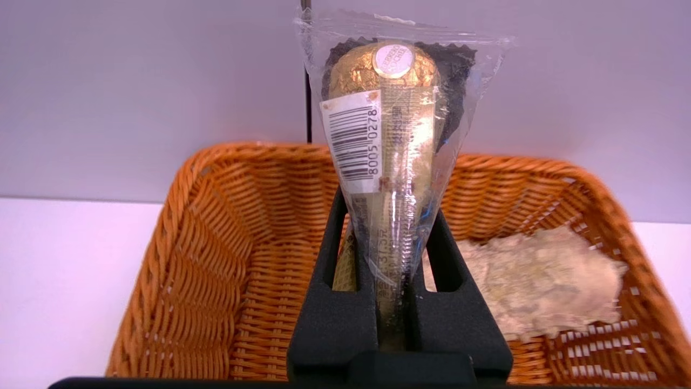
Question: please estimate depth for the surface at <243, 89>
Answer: Around 211 millimetres

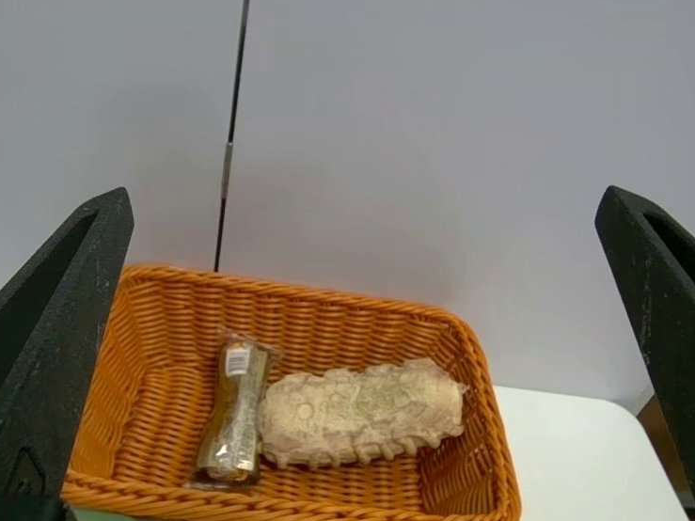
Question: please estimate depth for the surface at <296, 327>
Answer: Around 497 millimetres

